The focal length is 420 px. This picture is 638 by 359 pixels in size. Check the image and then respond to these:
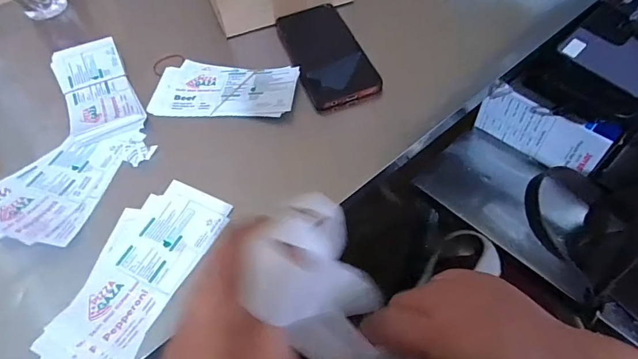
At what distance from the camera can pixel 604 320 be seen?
49.9 cm

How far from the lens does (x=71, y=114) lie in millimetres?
462

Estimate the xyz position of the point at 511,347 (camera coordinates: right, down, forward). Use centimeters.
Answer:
(10.0, 8.8, 22.1)

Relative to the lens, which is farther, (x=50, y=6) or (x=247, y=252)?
(x=50, y=6)

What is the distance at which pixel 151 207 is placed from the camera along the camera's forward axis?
15.53 inches

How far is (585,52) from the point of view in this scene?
18.56 inches

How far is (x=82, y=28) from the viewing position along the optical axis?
2.018ft

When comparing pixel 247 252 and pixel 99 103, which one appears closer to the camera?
pixel 247 252

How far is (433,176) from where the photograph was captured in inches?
24.78

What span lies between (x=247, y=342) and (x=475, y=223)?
1.516ft

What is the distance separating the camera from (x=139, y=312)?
338 millimetres

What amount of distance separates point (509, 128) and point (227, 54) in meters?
0.41

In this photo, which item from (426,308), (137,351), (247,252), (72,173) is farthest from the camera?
(72,173)

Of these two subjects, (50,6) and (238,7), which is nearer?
(238,7)

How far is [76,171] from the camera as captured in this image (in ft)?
1.40

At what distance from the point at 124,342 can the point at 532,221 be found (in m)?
0.46

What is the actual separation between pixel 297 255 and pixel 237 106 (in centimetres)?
27.9

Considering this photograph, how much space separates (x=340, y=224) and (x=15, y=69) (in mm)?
495

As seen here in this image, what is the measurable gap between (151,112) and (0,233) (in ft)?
0.59

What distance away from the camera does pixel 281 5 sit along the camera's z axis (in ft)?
1.72

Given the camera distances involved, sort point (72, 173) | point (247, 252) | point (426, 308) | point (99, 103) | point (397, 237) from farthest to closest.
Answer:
point (397, 237) → point (99, 103) → point (72, 173) → point (426, 308) → point (247, 252)

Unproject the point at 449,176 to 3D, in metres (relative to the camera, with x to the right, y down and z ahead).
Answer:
(0.193, -0.005, 0.626)

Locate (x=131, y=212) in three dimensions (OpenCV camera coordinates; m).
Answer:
(-0.174, 0.031, 0.395)
